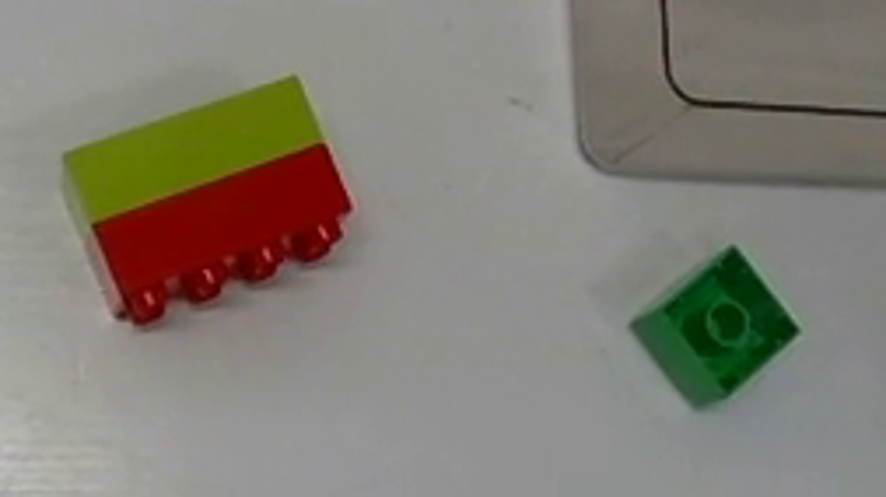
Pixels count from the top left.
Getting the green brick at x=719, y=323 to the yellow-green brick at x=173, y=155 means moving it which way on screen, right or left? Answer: Left
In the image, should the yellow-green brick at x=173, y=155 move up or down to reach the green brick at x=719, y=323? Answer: Down
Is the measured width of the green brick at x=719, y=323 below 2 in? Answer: Yes
